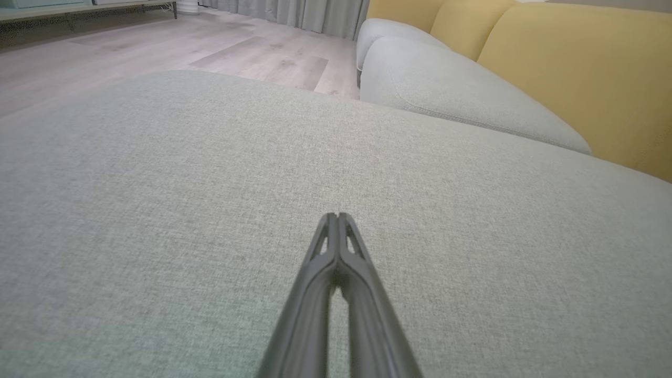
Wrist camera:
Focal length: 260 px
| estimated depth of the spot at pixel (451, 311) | 0.149 meters. |
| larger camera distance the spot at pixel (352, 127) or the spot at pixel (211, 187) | The spot at pixel (352, 127). |
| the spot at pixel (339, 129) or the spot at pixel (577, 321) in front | The spot at pixel (577, 321). |
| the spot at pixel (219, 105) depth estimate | 0.287 meters. |
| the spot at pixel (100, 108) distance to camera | 0.251 meters. |
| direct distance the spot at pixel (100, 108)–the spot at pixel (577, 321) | 0.443 meters. |
